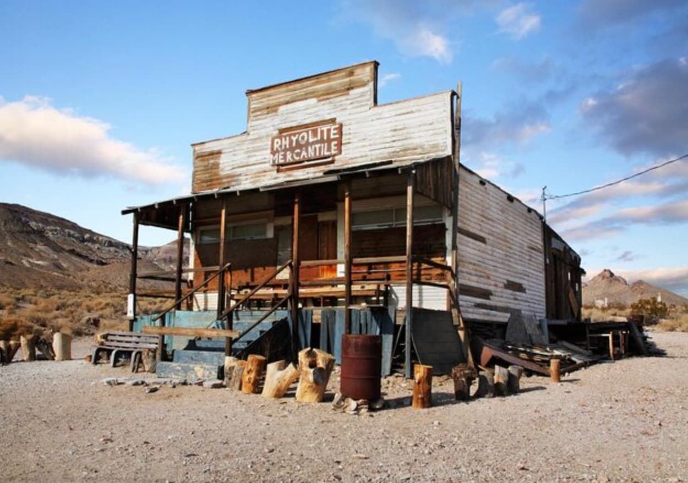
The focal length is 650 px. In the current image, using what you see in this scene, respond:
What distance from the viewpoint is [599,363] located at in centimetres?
1691

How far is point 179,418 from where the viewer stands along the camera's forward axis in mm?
8773

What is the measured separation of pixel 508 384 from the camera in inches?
428

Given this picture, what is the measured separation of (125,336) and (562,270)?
15.6 m

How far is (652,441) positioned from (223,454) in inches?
192

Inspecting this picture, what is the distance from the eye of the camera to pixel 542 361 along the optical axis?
14.6m

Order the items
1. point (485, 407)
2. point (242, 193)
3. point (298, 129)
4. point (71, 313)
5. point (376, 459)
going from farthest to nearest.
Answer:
point (71, 313)
point (298, 129)
point (242, 193)
point (485, 407)
point (376, 459)

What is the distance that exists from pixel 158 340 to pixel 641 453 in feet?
32.7

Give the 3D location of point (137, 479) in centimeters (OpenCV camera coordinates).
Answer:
(-186, 215, 582)

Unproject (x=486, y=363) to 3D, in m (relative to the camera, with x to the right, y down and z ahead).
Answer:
(3.06, 2.62, 13.84)

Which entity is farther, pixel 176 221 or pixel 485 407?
pixel 176 221

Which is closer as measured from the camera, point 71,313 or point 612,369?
point 612,369

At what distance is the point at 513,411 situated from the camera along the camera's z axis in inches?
365

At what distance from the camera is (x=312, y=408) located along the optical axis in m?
9.51

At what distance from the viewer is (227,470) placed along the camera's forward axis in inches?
243

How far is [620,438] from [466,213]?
8.40 m

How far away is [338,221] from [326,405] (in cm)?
739

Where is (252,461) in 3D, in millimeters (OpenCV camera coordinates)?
(-914, 2199, 6453)

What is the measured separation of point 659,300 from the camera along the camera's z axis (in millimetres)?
49156

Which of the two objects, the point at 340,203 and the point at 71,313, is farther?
the point at 71,313

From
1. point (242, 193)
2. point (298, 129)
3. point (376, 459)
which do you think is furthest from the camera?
point (298, 129)

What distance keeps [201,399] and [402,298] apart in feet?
19.7

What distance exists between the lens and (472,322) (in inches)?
611
